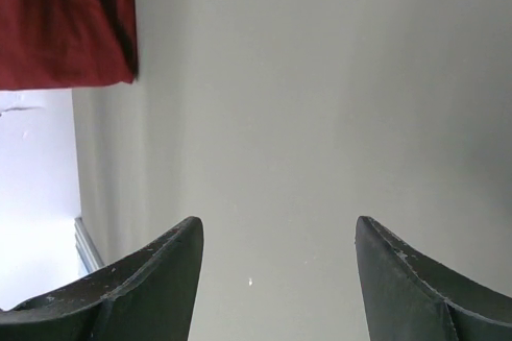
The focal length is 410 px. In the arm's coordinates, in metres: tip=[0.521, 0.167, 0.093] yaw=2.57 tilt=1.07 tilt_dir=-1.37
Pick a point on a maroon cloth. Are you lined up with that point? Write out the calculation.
Maroon cloth: pixel (46, 15)
Spot straight below the gripper: (394, 195)
Error right in the image ~ -0.363 m
Error up in the image ~ 0.117 m
Image right, in the arm's axes = (cos(yaw), sin(yaw)) = (cos(2.57), sin(2.57)) = (-0.841, 0.541)
Image up, in the arm's axes = (-sin(yaw), cos(yaw)) = (-0.541, -0.841)
Move = error right * image right + error up * image up = -0.363 * (-0.841, 0.541) + 0.117 * (-0.541, -0.841) = (0.242, -0.295) m
New position = tip + move = (0.521, 0.167) + (0.242, -0.295) = (0.763, -0.128) m
Length of the move = sqrt(0.242**2 + (-0.295)**2) = 0.382 m
Lined up (within 0.02 m)? 0.382 >= 0.02, so no
